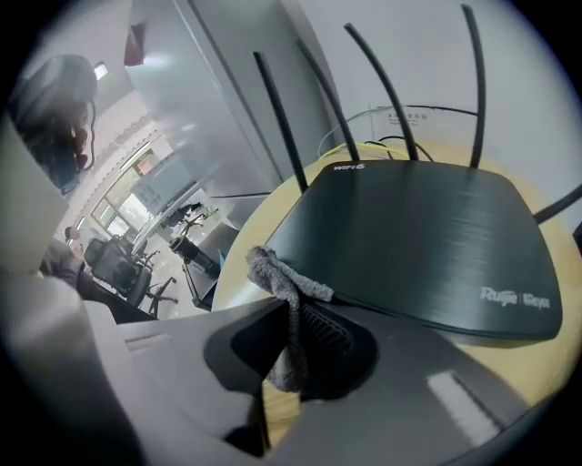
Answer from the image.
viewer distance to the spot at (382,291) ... 2.5 in
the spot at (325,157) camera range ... 13.1 in
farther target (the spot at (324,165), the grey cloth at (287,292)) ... the spot at (324,165)
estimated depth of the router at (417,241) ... 2.8 in
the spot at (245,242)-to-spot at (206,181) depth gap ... 12.7 in
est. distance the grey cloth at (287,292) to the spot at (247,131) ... 12.8 in
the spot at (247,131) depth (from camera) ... 10.2 in
